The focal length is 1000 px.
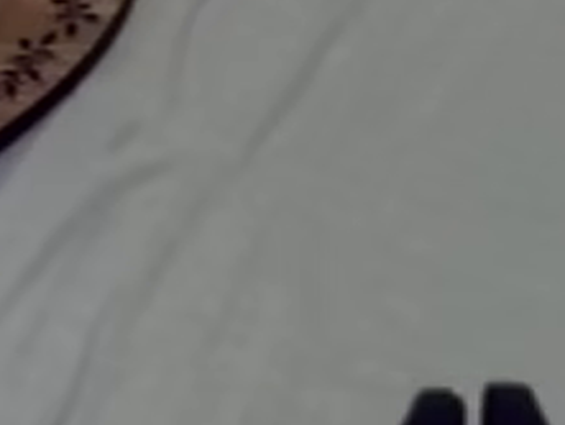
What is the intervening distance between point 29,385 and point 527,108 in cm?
22.3

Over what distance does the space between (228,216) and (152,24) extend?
11.2cm

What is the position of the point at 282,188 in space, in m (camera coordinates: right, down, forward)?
(0.000, -0.009, 0.361)

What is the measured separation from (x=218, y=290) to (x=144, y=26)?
14.1 cm

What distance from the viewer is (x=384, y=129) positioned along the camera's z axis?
0.384 m

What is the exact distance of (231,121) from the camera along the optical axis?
38.2 cm

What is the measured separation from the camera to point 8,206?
0.348 meters

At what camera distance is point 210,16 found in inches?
16.66

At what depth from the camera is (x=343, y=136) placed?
1.244 feet

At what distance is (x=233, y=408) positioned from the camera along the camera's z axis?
0.983 ft

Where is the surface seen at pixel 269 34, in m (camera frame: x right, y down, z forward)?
(-0.006, -0.075, 0.417)

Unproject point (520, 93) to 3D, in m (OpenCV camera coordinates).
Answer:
(0.097, -0.049, 0.400)

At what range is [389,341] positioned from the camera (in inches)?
12.53

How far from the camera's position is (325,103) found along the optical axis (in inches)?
15.40

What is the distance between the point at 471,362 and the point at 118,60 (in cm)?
19.1

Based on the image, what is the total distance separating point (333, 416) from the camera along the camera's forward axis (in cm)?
29.9
